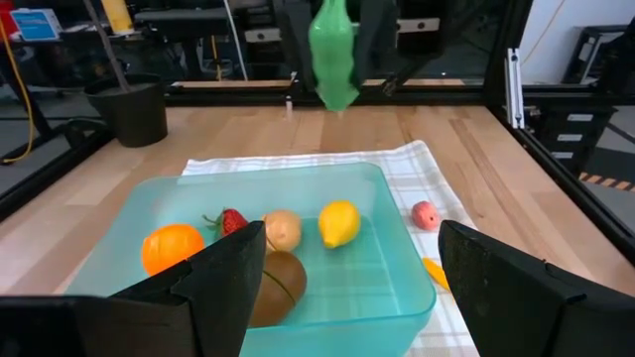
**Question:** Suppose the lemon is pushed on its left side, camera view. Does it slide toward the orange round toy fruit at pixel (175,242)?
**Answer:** no

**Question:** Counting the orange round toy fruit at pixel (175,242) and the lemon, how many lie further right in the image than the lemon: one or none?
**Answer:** none

